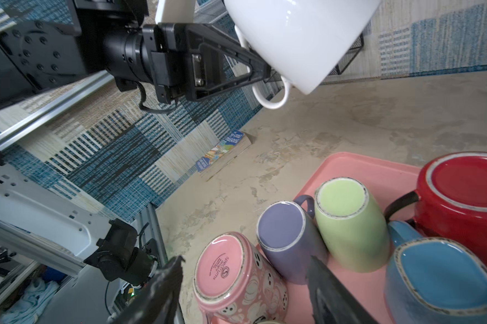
What left-right and up-down translation of the end effector aligns it with the pink mug at pixel [234, 279], leaving depth alone? (Unit: cm) Leave out the unit. Positive means right and up.
(-0.9, -11.0)
distance camera the pink mug at pixel [234, 279]
(Unit: cm) Leave out the unit.
20.2
